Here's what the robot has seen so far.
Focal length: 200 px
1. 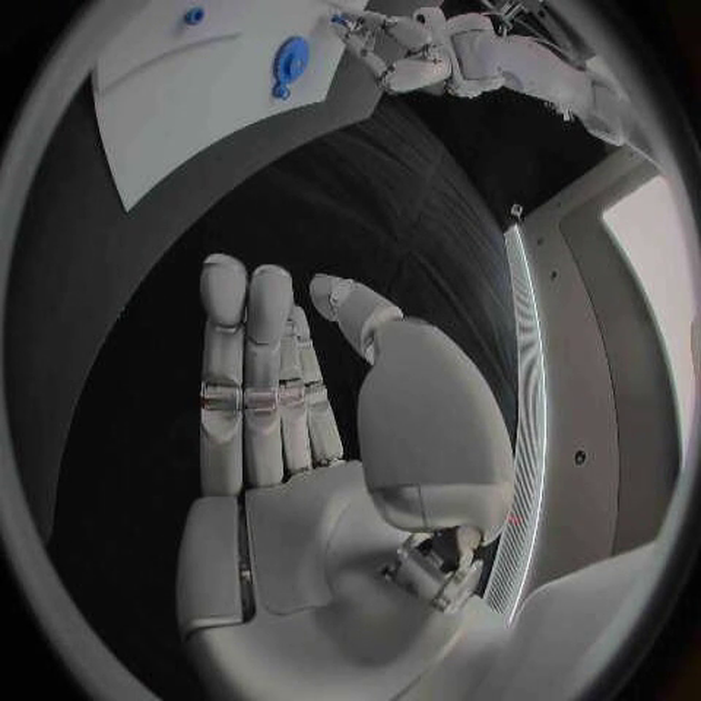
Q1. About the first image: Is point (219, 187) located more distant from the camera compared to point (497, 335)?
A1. no

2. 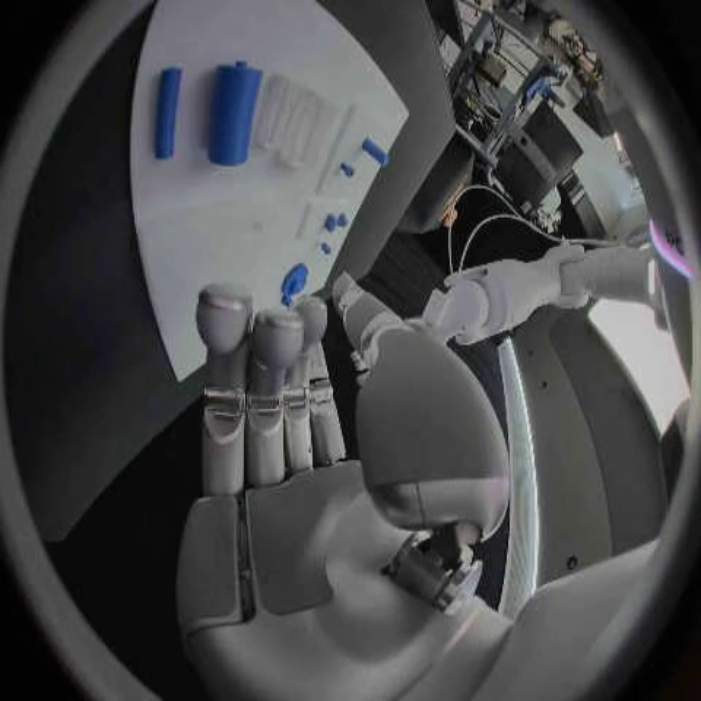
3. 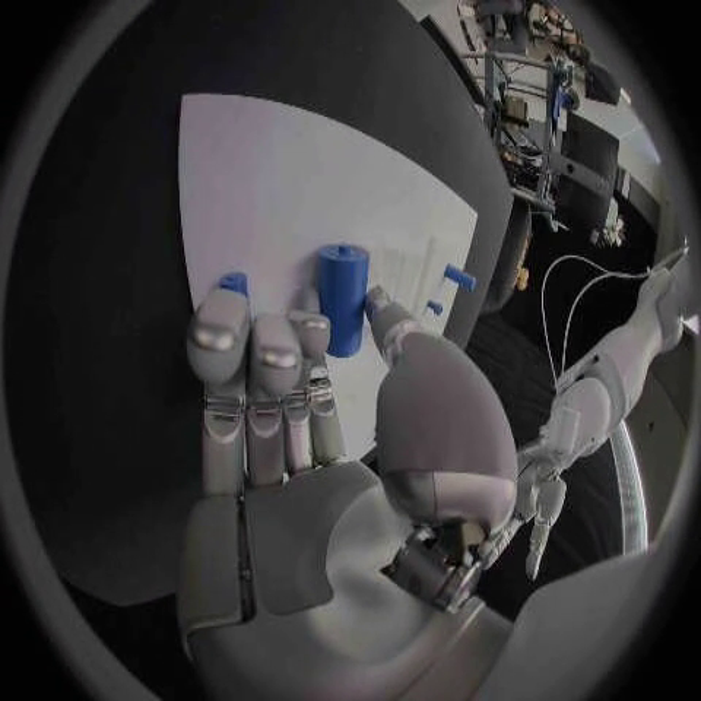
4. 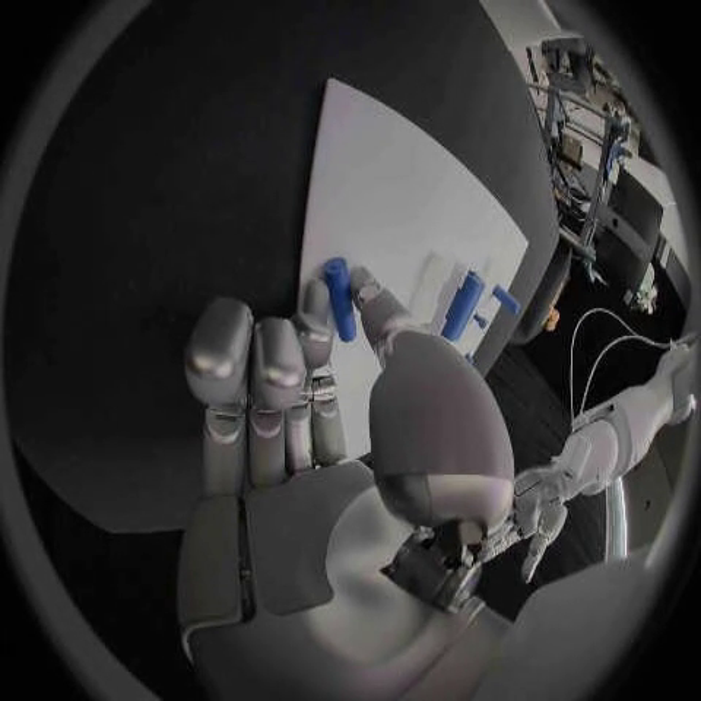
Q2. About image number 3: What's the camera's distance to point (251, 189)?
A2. 0.08 metres or so.

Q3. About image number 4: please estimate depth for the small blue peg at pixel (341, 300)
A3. I'd estimate 0.12 metres.

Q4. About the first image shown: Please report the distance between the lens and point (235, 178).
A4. 0.25 metres or so.

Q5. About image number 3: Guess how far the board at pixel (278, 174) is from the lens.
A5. It's about 0.08 metres away.

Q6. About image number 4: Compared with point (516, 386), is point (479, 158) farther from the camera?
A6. no

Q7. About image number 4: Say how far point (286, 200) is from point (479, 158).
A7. 0.17 metres

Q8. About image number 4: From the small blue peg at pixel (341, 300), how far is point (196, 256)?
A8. ~0.09 metres

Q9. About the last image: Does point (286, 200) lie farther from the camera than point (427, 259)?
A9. no

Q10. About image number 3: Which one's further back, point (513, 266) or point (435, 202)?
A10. Point (513, 266), it's more distant.

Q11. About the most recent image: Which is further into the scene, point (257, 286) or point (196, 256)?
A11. Point (257, 286).

